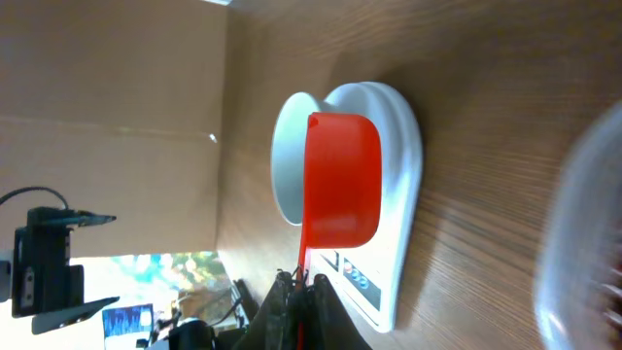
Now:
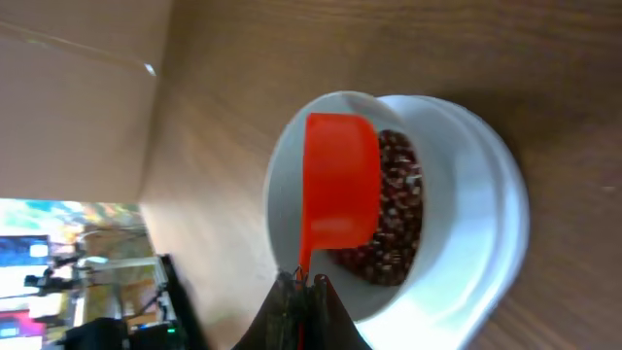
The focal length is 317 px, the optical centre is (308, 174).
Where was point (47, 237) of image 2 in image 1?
[151, 305]
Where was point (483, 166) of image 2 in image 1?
[381, 111]
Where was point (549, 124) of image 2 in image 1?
[425, 80]
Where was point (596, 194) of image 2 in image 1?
[452, 110]
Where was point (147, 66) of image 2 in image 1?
[210, 136]
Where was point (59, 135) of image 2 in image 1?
[155, 201]
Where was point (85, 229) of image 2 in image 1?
[179, 296]
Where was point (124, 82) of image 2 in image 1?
[196, 152]
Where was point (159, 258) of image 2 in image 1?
[234, 283]
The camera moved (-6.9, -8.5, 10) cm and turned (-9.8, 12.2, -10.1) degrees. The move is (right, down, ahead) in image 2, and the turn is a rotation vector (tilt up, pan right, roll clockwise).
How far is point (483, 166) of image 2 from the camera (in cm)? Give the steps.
Same point in image 1: (381, 111)
Lens distortion: small
Corrected for the turn = (381, 111) rotated by (9.8, -12.2, 10.1) degrees = (329, 63)
Shift in x = 329 - 483 = -154 px
Pixels from centre = 329 - 308 = 21 px
Depth = (focal length × move right - pixels from centre × move ahead) / shift = (317 × (-6.9) - 21 × 10) / (-154) = (-2187.3 - 210) / (-154) = -2397.3 / (-154) = 15.6 cm
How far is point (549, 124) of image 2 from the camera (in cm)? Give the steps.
Same point in image 1: (425, 80)
Lens distortion: small
Corrected for the turn = (425, 80) rotated by (9.8, -12.2, 10.1) degrees = (377, 42)
Shift in x = 377 - 549 = -172 px
Pixels from centre = 377 - 308 = 69 px
Depth = (focal length × move right - pixels from centre × move ahead) / shift = (317 × (-6.9) - 69 × 10) / (-172) = (-2187.3 - 690) / (-172) = -2877.3 / (-172) = 16.7 cm
